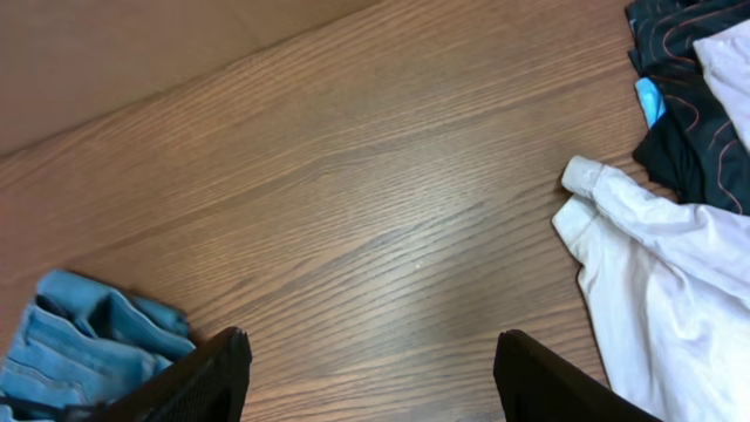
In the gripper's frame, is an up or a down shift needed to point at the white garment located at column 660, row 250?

down

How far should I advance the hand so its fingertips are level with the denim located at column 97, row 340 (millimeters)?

234

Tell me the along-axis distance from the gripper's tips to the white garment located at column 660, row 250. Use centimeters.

19.8

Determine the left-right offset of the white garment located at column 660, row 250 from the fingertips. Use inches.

9.3 to the right

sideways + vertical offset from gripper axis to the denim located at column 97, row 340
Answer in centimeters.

29.4 to the left, then 22.3 down

